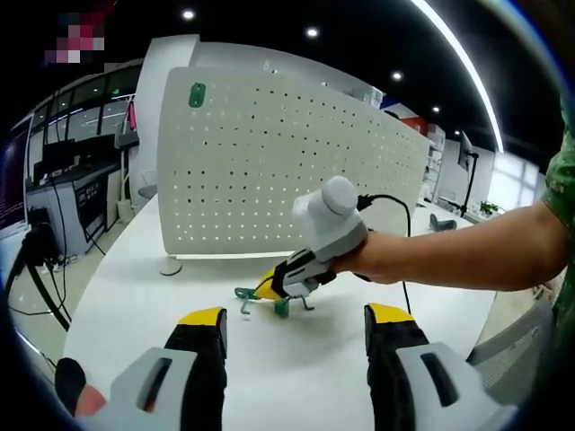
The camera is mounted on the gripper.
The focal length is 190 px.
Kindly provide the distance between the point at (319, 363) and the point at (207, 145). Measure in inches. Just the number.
14.5
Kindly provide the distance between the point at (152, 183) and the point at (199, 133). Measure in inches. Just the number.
94.4
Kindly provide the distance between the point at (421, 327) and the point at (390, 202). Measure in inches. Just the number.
13.8
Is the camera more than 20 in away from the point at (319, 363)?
no
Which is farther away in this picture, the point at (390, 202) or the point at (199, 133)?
point at (390, 202)
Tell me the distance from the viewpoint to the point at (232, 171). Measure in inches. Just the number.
12.5
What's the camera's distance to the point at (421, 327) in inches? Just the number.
9.6
